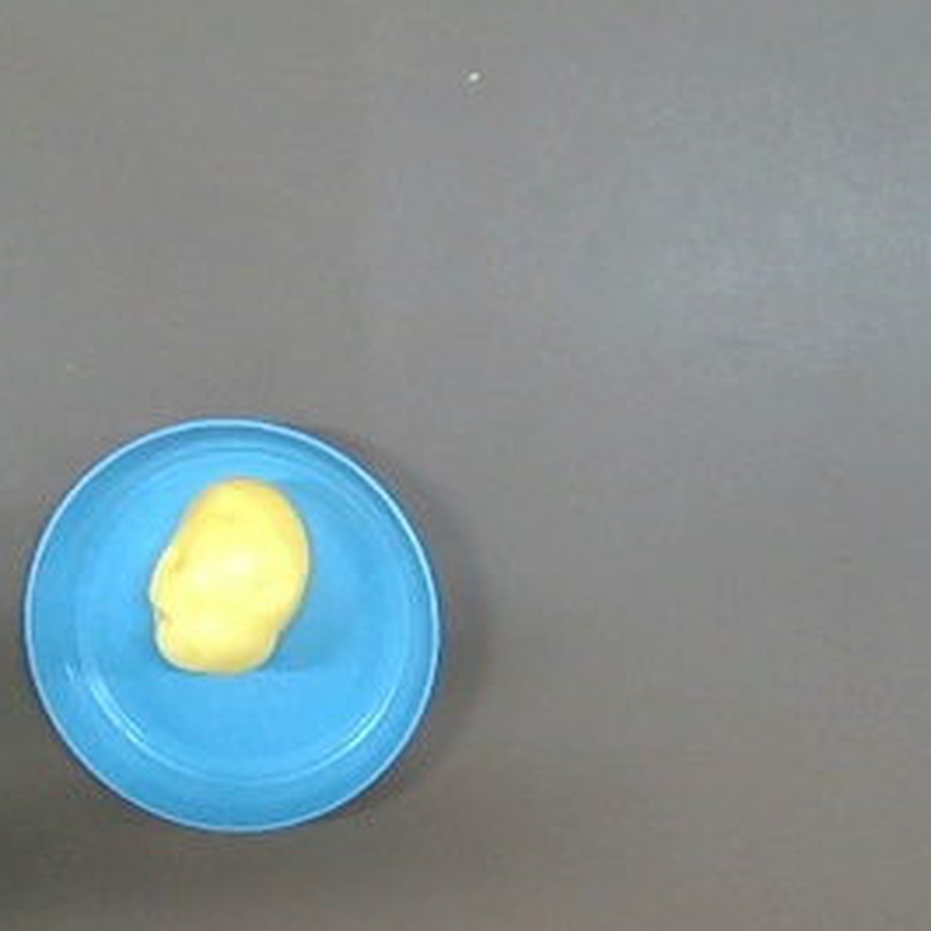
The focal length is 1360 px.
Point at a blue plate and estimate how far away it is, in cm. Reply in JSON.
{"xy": [274, 747], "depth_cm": 66.5}
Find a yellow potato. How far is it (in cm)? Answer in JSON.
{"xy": [229, 589], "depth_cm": 60.1}
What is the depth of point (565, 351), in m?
0.65
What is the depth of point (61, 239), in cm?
64.7
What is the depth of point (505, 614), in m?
0.67
